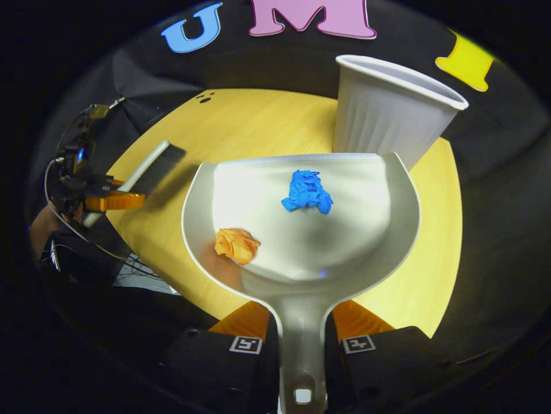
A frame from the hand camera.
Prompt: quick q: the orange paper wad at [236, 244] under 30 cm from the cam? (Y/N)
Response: Y

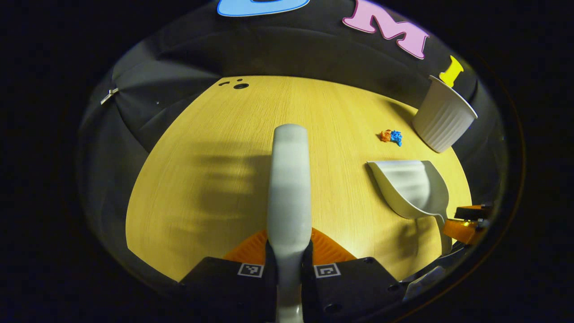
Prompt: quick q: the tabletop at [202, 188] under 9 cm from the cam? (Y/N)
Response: N

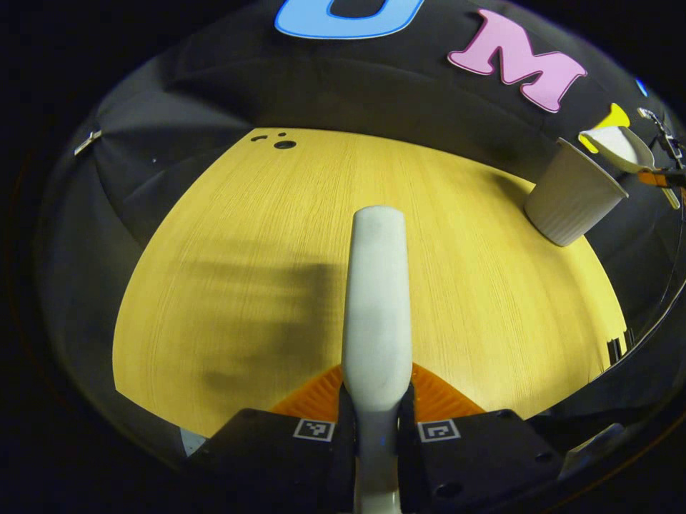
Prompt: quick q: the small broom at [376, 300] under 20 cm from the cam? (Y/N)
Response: Y

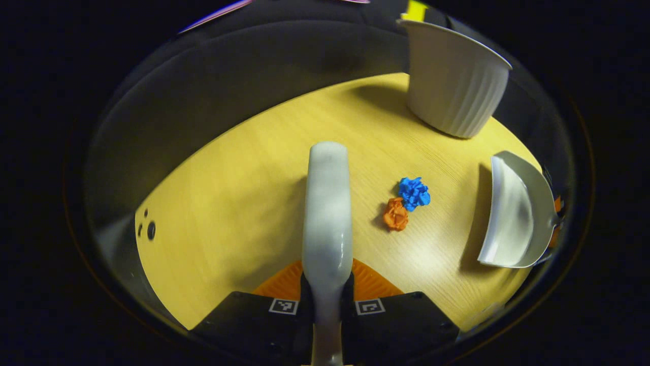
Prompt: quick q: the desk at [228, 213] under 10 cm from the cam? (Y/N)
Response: N

